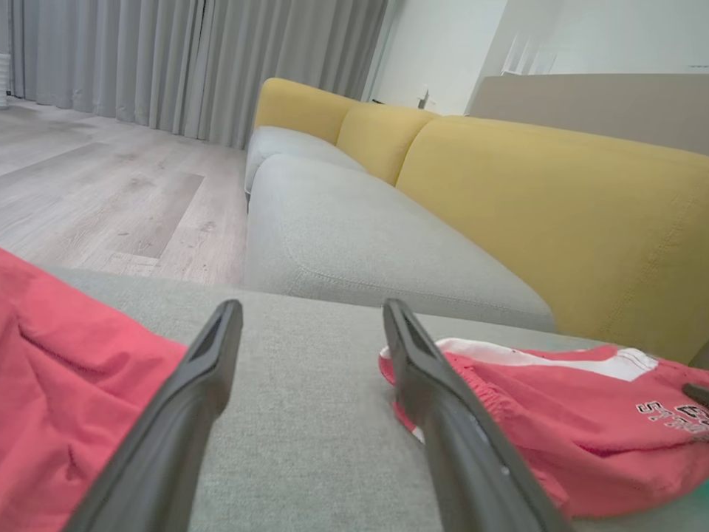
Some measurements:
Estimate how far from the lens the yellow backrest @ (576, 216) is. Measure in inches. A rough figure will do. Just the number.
31
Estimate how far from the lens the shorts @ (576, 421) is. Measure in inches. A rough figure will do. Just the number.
10
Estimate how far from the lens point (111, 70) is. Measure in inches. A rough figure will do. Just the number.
108
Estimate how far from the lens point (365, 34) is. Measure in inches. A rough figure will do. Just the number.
126
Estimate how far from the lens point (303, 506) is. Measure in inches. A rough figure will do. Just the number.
7
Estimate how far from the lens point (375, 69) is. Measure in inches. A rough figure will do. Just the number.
124
